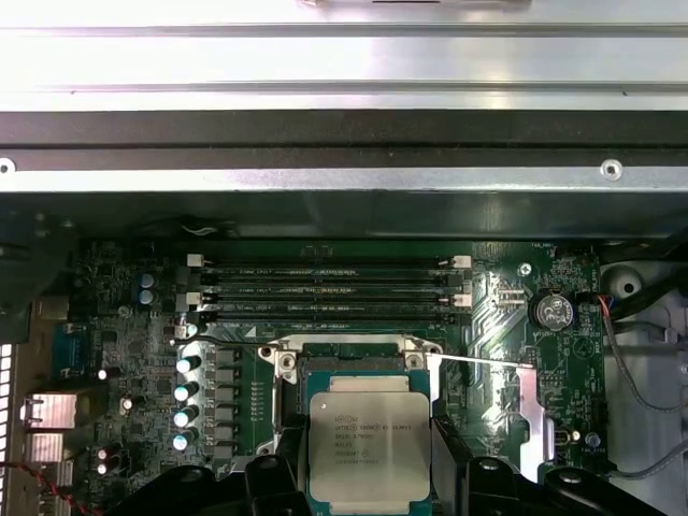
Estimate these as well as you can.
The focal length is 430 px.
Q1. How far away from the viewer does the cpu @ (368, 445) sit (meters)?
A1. 0.146 meters

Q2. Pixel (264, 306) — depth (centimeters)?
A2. 24.0 centimeters

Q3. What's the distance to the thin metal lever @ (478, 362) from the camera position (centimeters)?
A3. 23.7 centimeters

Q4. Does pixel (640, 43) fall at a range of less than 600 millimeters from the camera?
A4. yes

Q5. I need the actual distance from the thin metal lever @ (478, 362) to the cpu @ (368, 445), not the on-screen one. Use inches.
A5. 4.5 inches

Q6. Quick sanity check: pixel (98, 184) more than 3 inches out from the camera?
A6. yes

